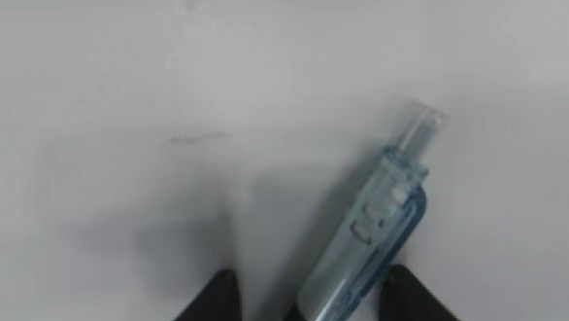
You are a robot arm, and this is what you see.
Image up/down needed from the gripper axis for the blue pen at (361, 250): Up
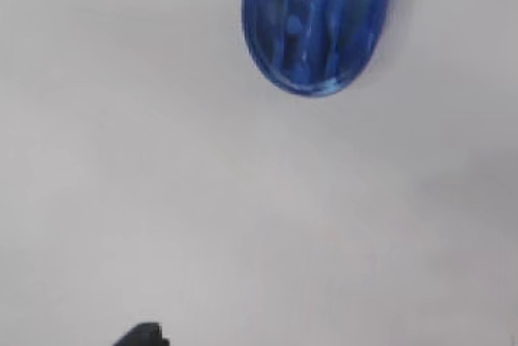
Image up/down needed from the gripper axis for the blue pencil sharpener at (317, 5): Up
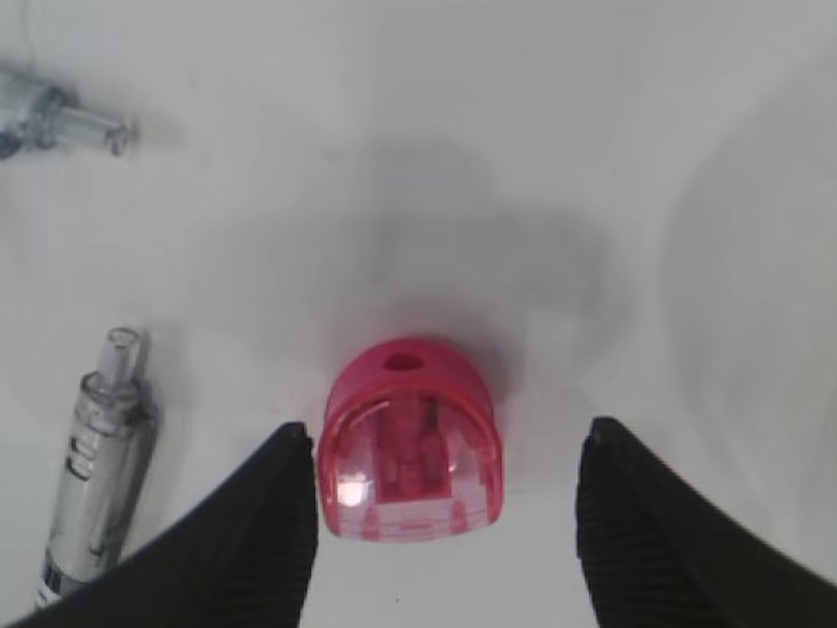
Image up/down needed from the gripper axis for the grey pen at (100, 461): Down
